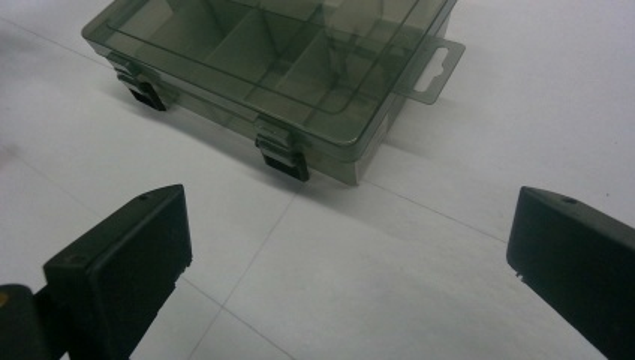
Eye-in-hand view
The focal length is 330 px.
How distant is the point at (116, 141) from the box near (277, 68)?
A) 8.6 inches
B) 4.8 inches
B)
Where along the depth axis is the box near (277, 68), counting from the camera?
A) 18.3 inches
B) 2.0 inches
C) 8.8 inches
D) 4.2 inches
C)
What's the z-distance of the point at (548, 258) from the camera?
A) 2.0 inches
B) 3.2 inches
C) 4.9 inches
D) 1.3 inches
B)
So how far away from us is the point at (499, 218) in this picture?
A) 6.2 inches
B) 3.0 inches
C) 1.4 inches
A)
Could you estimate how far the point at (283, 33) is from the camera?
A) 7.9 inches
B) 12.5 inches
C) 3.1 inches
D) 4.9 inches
A)
